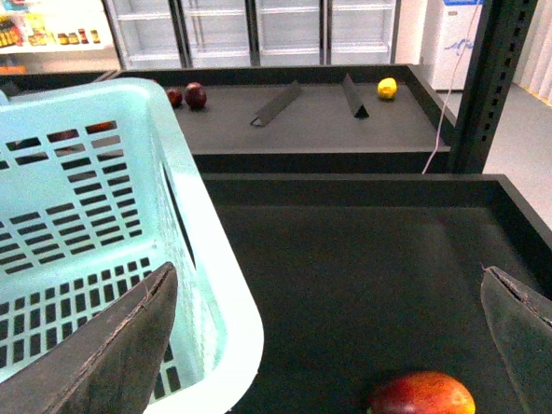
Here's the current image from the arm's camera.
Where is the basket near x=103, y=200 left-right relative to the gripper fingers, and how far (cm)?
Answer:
19.8 left
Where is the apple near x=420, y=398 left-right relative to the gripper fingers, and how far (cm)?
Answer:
12.7 right
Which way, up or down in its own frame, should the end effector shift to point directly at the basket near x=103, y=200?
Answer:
down
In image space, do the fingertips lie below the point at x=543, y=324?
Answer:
no
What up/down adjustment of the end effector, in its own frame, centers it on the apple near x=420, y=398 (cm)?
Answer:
33.3 down
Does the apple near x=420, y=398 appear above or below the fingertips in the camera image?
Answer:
below
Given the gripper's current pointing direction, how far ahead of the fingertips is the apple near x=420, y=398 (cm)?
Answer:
16.7
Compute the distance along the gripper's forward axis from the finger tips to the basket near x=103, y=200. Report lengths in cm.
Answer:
23.0
